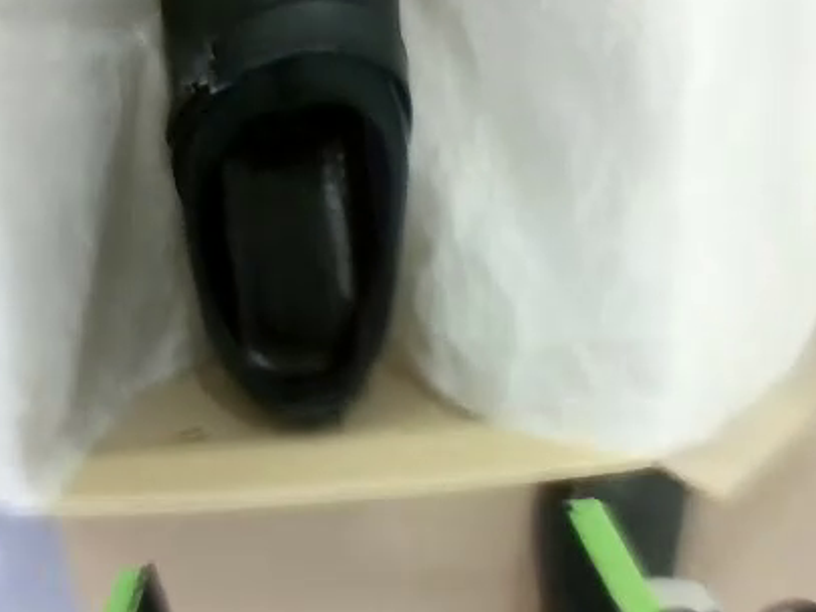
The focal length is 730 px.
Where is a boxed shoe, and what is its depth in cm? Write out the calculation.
Location: (289, 125)
Opposite edges: (167, 129), (409, 118)
Size in the image = √((409 − 167)² + (129 − 118)²) = 242 px
Real size ≈ 7.5 cm
Depth = focal length × real size ÷ size in the image = 730 × 7.5 ÷ 242 = 22.6 cm
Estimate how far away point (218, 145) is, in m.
0.21
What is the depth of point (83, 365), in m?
0.23
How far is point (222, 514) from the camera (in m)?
0.35
